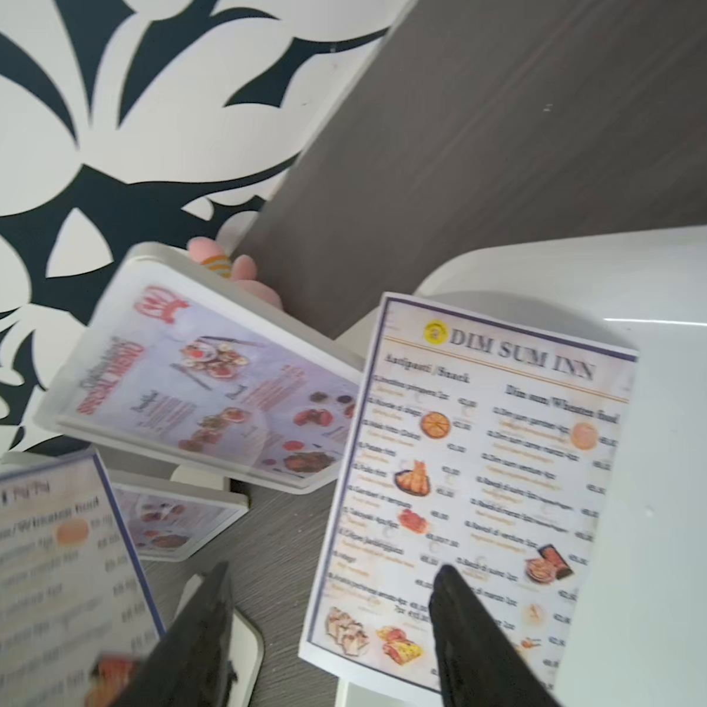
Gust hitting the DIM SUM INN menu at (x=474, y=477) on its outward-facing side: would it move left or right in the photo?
left
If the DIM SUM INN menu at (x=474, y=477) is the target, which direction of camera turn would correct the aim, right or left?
right
